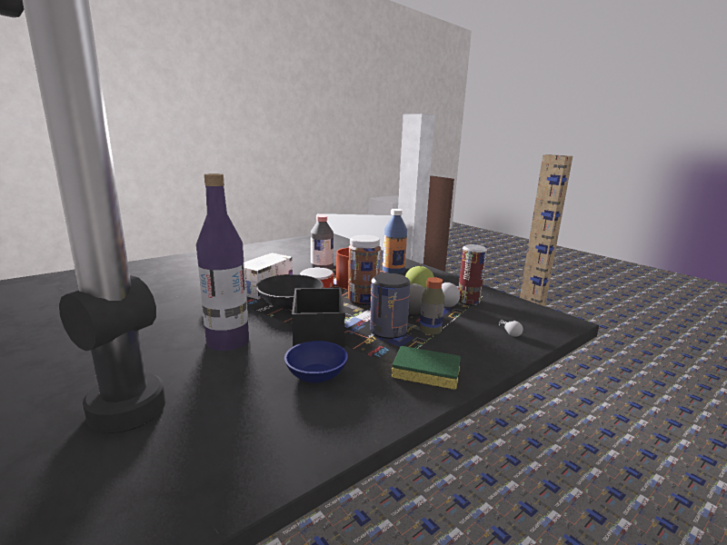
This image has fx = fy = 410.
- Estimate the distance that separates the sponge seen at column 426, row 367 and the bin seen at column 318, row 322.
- 8.1 inches.
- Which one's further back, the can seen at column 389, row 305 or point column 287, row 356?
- The can seen at column 389, row 305.
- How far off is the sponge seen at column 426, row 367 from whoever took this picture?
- 25.6 inches.
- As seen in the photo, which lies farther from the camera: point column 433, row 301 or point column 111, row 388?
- Point column 433, row 301.
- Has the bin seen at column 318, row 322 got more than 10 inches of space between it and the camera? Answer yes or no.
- Yes.
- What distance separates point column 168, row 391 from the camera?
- 24.2 inches.
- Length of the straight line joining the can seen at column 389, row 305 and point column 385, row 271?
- 16.1 inches.
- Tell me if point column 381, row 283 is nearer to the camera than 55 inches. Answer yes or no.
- Yes.
